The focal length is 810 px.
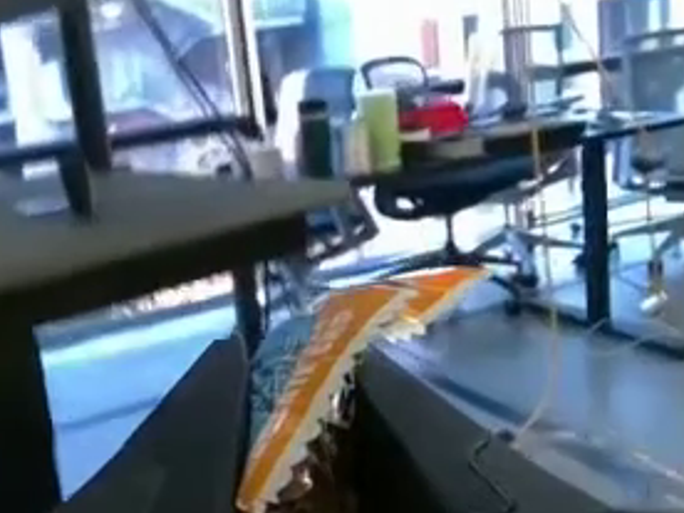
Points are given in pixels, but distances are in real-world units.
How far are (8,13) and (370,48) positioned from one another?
2850 millimetres

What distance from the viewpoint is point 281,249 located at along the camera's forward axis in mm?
746

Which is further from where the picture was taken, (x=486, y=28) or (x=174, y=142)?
(x=486, y=28)

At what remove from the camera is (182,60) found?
300.7cm

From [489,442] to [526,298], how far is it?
10.706 ft

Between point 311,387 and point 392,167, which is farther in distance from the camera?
point 392,167

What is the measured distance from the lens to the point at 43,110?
2.737 metres

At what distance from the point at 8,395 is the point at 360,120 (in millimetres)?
1644

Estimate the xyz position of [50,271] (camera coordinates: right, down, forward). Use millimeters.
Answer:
(-227, 12, 603)

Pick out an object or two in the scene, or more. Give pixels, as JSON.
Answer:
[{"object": "wrapper", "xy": [377, 311]}]

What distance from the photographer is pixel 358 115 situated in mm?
2147

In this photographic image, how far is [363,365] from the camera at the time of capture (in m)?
0.096

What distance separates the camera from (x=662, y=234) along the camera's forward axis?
358.0 centimetres

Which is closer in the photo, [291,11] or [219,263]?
[219,263]

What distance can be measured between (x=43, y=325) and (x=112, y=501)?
1.918ft

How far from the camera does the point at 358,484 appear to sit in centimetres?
8.6

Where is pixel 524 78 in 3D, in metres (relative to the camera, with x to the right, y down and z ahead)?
(0.755, -0.763, 3.595)

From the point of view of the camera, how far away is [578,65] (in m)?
3.618
